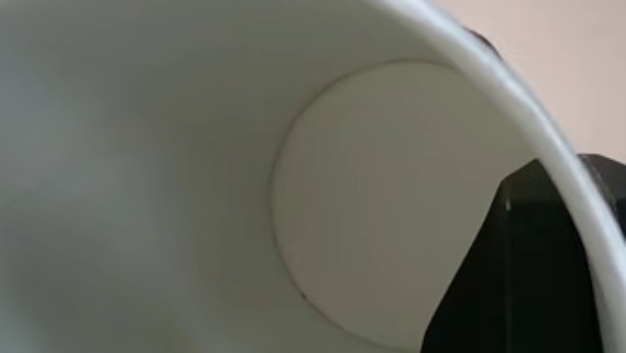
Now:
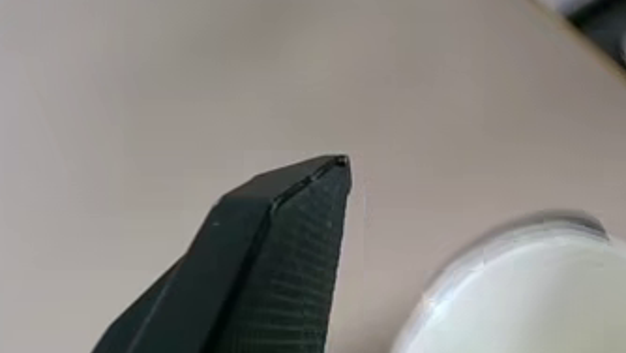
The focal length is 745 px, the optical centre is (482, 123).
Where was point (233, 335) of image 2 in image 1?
on the gripper
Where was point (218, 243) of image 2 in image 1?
on the gripper
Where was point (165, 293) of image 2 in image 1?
on the gripper
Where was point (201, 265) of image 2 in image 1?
on the gripper
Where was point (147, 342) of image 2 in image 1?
on the gripper
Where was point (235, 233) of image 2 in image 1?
on the gripper
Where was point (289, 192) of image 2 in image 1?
on the gripper
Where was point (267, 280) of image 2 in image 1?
on the gripper
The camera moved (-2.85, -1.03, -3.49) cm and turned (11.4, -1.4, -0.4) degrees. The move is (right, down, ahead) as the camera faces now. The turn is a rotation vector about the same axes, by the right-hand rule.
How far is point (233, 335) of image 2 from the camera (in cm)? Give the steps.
Match in image 1: it moves with the camera, so can't triangulate
Estimated depth ≈ 6.3 cm
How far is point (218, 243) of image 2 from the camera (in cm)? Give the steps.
Match in image 1: it moves with the camera, so can't triangulate
Estimated depth ≈ 7.0 cm
